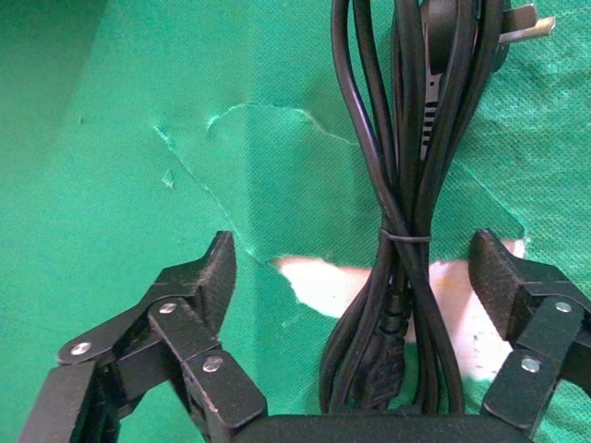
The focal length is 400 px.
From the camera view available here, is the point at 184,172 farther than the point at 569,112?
Yes

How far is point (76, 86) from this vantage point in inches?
9.84

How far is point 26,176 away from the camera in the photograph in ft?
0.919

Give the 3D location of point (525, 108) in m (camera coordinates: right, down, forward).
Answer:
(0.094, -0.046, 0.156)

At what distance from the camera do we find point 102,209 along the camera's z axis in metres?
0.259

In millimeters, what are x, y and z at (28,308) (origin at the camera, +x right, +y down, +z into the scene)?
(-193, 63, 305)

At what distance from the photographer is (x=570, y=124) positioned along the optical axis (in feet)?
0.495

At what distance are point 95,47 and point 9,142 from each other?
97mm

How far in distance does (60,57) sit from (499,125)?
248 millimetres

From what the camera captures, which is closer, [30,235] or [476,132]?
[476,132]

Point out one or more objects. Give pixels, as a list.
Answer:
- power cord (402, 278)

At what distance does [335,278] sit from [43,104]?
212mm

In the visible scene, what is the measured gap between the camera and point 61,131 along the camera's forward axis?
261 mm

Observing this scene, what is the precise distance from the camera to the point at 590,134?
14.9cm

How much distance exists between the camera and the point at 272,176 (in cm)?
20.8

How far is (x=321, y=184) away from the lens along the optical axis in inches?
7.83

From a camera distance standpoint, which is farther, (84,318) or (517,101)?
(84,318)

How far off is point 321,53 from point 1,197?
0.813ft
